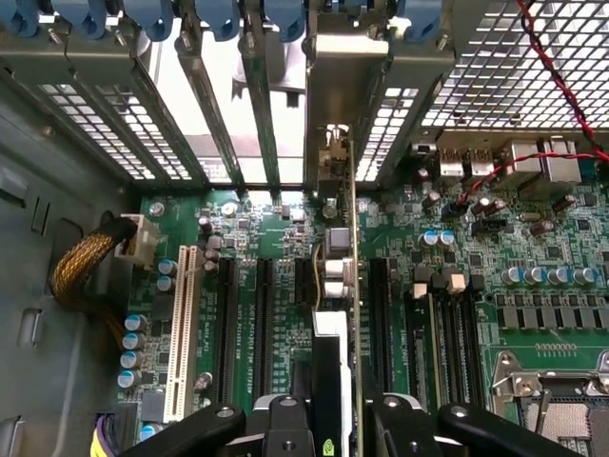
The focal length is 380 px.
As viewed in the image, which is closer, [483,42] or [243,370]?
[483,42]

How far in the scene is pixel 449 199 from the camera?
22.0 centimetres

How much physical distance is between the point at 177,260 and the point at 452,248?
0.156 meters

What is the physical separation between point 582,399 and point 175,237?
0.764ft

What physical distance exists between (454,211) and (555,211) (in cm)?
6.7

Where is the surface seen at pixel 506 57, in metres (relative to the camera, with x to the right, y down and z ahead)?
(0.080, -0.069, 0.145)

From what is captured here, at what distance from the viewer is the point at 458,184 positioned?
0.726ft

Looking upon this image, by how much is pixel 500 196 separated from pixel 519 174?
2.2 cm

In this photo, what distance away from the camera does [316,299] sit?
0.661 feet

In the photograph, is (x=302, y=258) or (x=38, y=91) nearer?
(x=38, y=91)

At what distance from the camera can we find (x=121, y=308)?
0.199m

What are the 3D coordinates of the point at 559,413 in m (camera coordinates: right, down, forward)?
(0.130, 0.092, 0.189)

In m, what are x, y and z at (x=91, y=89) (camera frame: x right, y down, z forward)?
(-0.075, -0.051, 0.131)

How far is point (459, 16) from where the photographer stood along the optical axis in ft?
0.404

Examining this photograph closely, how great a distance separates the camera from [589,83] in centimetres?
16.0

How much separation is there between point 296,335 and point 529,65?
6.40 inches

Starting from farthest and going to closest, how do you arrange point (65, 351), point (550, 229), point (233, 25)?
point (550, 229) > point (65, 351) > point (233, 25)

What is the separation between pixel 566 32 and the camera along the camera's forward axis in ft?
0.439

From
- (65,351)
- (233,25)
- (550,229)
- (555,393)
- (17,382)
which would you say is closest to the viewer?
(233,25)

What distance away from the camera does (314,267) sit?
207 millimetres

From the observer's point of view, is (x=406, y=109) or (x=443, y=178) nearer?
(x=406, y=109)

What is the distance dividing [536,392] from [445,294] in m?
0.068

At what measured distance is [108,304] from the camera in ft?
0.611
